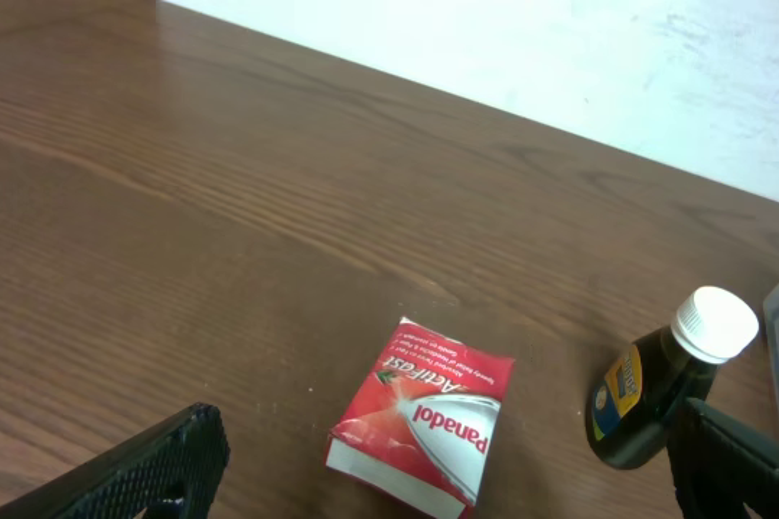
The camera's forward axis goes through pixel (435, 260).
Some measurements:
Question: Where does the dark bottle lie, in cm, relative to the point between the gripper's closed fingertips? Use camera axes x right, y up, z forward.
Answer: 10.8, -2.1, 12.8

